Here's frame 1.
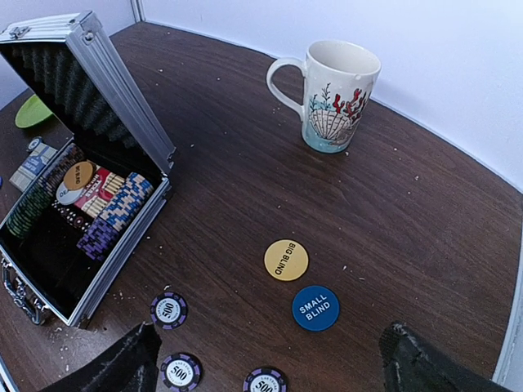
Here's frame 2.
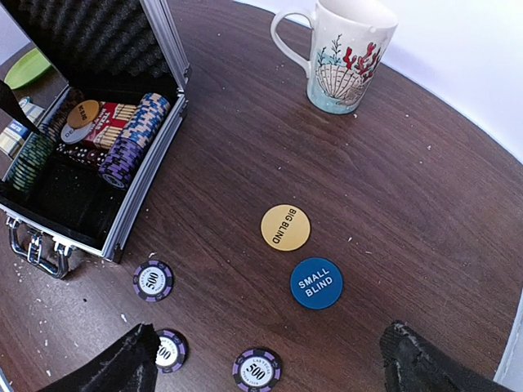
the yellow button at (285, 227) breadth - 4.9 cm.
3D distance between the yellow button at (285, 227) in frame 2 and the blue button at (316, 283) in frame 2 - 6.2 cm.
